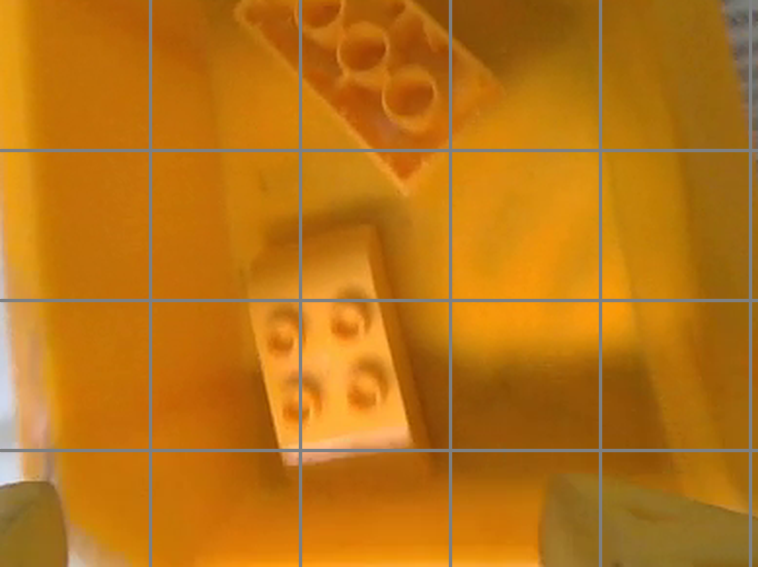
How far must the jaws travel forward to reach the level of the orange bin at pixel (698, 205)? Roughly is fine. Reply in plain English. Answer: About 26 millimetres, forward only.
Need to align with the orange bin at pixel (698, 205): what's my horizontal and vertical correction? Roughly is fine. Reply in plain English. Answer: Adjust 55 millimetres to the right and 30 millimetres up.
